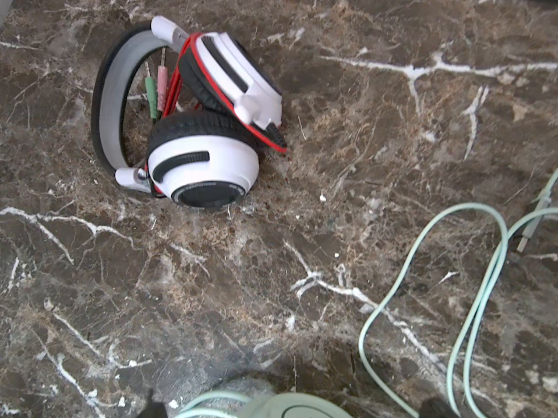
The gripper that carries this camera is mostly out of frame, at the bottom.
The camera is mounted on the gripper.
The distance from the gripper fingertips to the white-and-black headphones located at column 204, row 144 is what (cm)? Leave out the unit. 20.0
